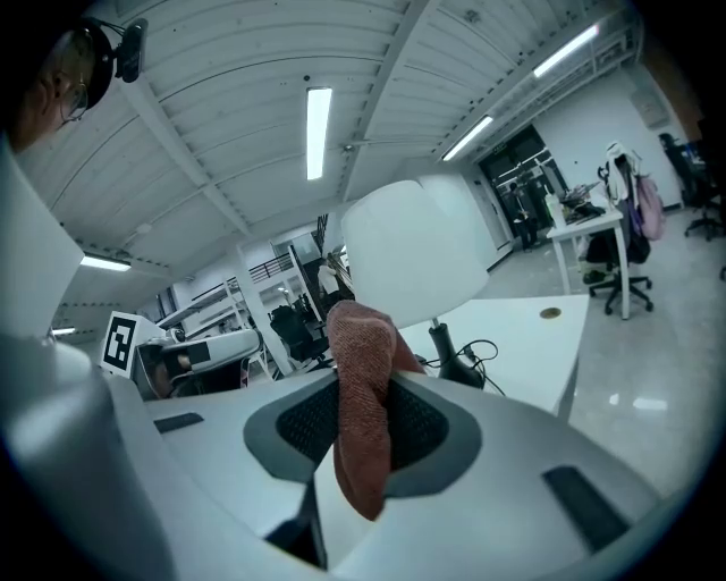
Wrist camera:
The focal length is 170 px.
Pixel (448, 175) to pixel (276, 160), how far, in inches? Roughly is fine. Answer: about 130 in
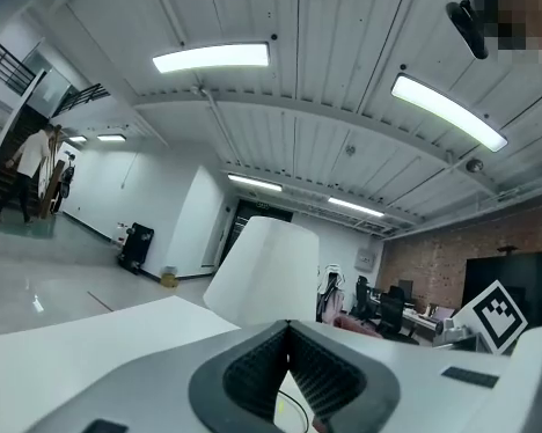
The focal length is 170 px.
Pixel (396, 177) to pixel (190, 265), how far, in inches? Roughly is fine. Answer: about 168 in
